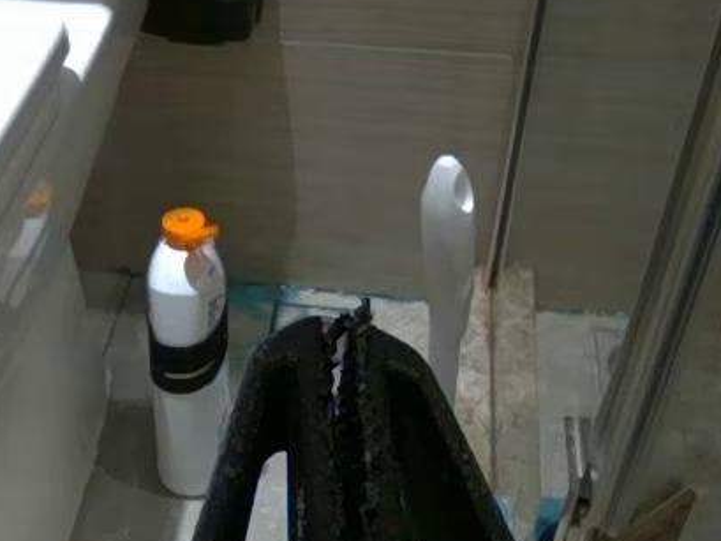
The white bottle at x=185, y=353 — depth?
approx. 0.79 m
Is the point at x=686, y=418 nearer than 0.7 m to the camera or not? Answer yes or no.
yes
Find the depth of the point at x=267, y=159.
approx. 1.01 m
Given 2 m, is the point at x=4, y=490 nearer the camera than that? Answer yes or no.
yes
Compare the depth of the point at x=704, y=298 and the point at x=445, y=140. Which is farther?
the point at x=445, y=140
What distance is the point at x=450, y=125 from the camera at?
approx. 0.98 m
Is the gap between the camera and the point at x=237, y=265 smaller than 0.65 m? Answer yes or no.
no
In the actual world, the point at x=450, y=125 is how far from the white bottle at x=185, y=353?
approx. 0.33 m
